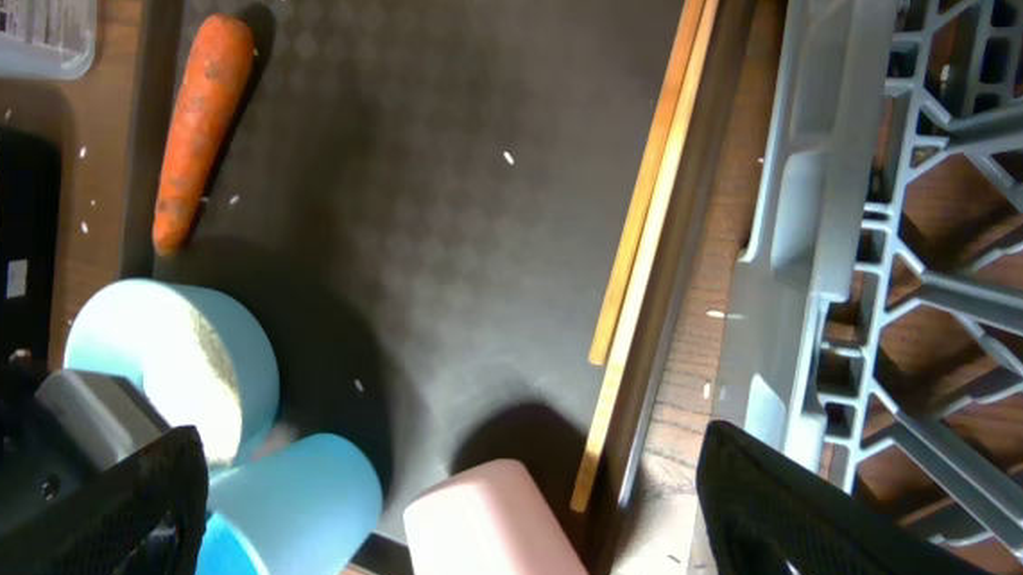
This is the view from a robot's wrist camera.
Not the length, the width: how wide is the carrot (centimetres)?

2.6 centimeters.

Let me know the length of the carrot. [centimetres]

13.4 centimeters.

